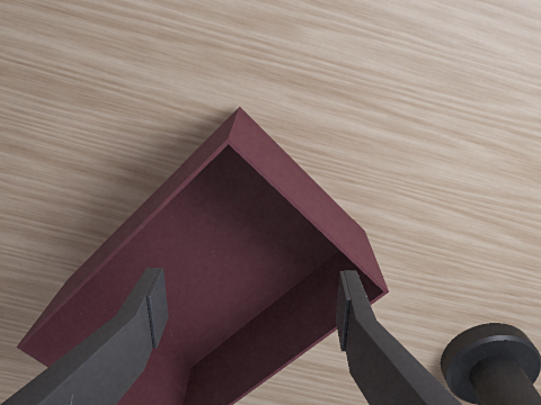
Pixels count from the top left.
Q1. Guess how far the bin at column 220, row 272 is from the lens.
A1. Approx. 15.4 inches.

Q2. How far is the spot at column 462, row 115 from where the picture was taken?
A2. Approx. 13.1 inches.

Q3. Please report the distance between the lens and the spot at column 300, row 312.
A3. Approx. 14.1 inches.

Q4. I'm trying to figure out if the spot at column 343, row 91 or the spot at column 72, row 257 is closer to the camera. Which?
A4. The spot at column 343, row 91.

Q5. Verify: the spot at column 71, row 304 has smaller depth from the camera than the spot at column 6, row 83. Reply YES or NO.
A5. NO.

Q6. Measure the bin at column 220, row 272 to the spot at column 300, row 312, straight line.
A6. Approx. 3.2 inches.

